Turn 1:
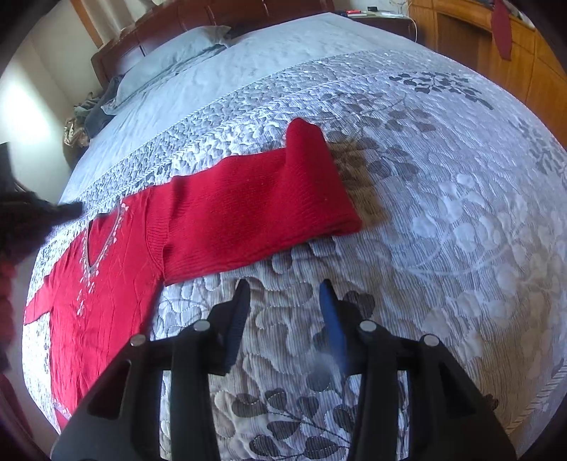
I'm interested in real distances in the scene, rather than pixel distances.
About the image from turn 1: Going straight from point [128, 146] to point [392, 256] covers 758 millimeters.
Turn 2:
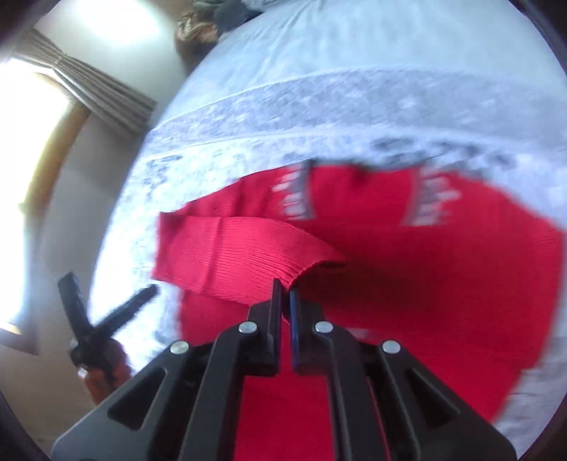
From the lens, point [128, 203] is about 534 millimeters away.
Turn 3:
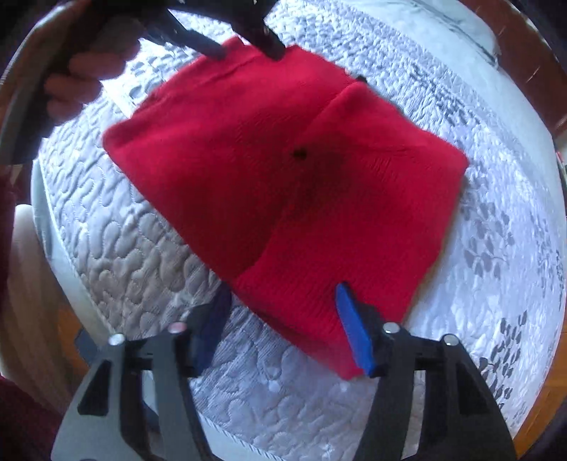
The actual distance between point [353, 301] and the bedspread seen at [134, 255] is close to 168 millimeters.
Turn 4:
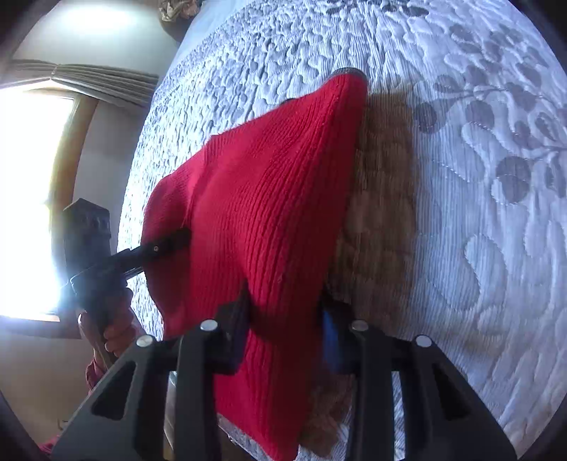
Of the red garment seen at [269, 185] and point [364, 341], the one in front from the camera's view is point [364, 341].
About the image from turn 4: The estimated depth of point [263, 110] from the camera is 206 millimeters.
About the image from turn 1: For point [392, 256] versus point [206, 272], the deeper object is point [206, 272].
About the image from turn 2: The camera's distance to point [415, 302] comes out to 172 millimeters.
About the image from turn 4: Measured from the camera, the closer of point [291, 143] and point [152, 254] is point [291, 143].
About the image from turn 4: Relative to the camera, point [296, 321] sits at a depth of 100 millimeters.
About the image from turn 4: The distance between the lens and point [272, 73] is 210 millimeters.
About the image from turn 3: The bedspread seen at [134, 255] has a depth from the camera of 151 millimeters.
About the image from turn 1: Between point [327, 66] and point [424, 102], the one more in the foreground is point [424, 102].
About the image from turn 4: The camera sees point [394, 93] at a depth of 115 millimeters.
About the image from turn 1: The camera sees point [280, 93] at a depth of 334 millimeters.
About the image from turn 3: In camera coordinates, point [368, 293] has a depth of 139 millimeters.
